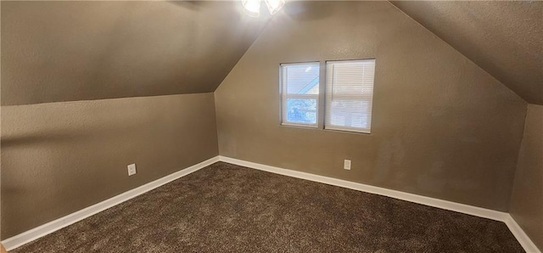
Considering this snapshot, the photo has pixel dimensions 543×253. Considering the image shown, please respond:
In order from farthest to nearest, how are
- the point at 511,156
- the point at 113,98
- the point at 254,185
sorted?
1. the point at 254,185
2. the point at 113,98
3. the point at 511,156

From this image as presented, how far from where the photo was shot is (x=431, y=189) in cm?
241

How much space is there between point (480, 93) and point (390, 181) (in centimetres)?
117

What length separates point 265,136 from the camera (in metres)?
3.36

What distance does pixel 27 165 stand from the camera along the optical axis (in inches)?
77.1

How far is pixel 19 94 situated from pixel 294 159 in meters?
2.74

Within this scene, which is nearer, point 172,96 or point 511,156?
point 511,156

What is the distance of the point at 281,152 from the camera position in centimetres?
327

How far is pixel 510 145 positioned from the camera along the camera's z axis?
2035mm

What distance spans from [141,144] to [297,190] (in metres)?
1.95

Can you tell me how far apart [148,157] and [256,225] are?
1.65 metres

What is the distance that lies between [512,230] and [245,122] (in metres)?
3.01

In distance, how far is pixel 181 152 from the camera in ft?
10.8

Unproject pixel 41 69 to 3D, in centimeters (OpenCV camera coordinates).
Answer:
(-170, -42, 172)

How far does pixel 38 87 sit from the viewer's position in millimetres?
1843

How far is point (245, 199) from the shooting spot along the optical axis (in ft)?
8.50

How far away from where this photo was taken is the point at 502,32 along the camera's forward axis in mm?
1241

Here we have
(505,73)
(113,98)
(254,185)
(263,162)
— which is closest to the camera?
(505,73)

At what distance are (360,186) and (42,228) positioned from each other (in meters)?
3.15

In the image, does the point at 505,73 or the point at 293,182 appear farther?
the point at 293,182

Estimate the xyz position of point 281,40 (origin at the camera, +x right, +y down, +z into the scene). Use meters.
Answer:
(0.12, -1.08, 2.92)

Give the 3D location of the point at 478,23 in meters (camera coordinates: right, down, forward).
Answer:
(1.18, -0.59, 1.33)
